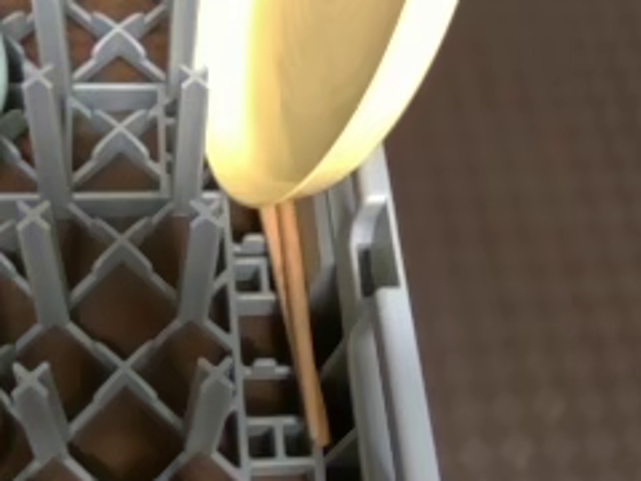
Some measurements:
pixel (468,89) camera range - 17.2 in
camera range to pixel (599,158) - 17.0 in
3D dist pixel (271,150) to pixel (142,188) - 3.0 in
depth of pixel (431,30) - 9.6 in
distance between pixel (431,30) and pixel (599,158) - 8.4 in
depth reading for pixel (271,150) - 12.9 in
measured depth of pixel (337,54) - 12.3 in
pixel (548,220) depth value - 16.1 in
